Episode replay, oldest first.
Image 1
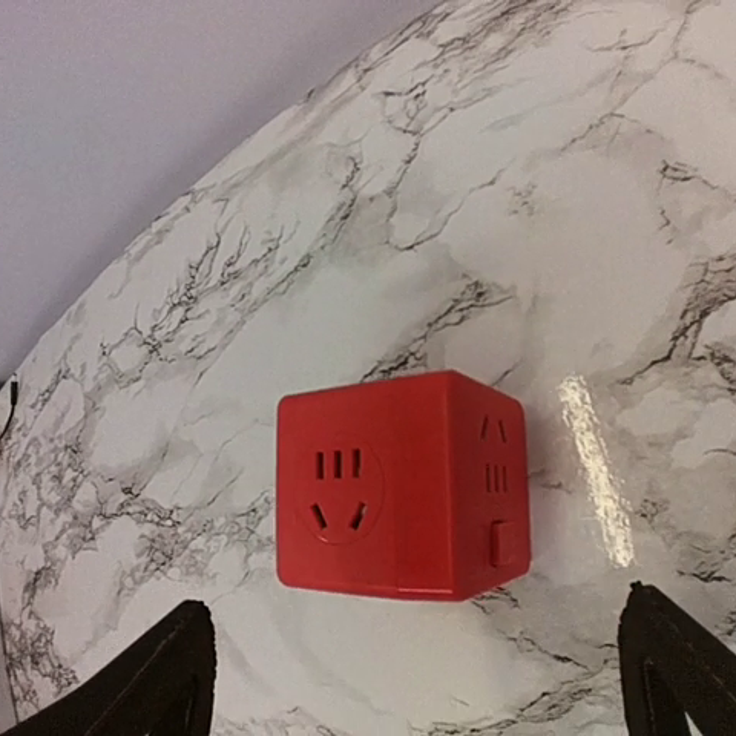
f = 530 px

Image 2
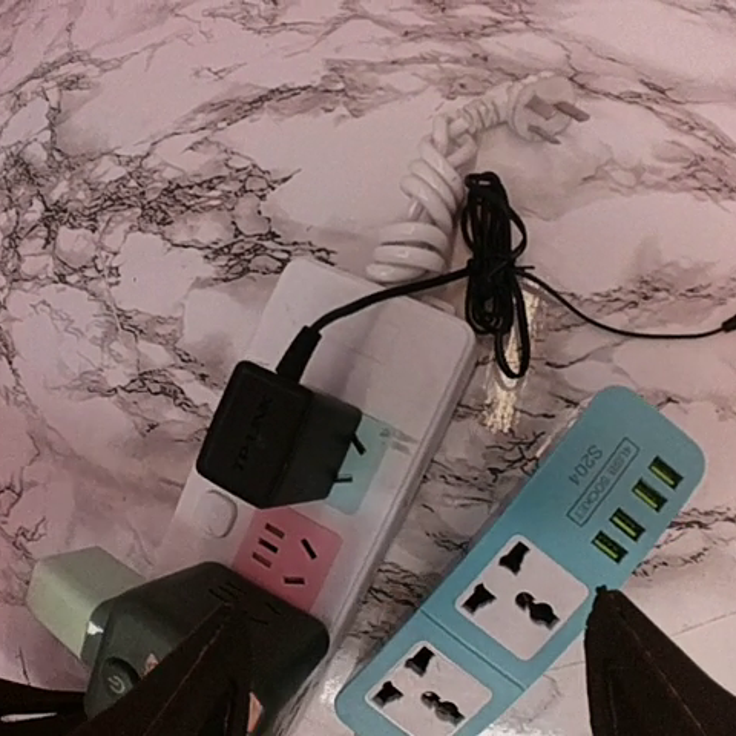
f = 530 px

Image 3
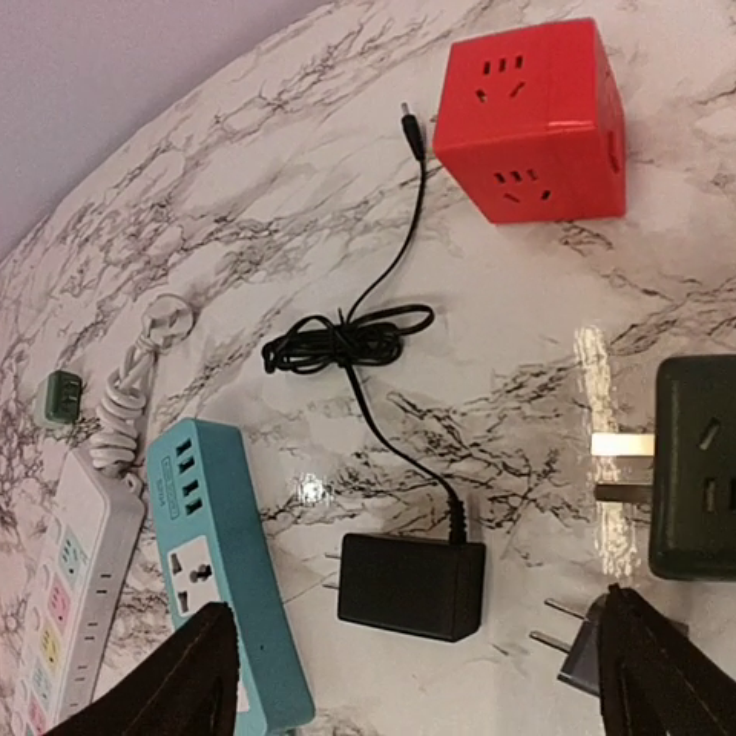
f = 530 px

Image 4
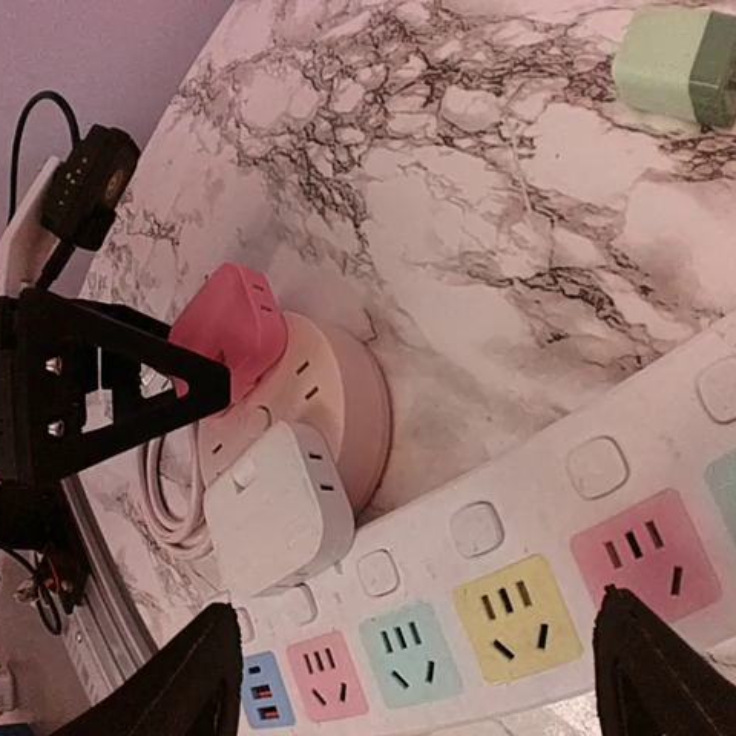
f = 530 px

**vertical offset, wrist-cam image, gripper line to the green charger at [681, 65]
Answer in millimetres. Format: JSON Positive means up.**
{"up_mm": 116}

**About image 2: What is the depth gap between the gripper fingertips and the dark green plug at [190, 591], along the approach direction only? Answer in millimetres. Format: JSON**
{"estimate_mm": 38}

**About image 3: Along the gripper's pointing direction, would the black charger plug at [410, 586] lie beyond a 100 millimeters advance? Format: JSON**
{"estimate": false}

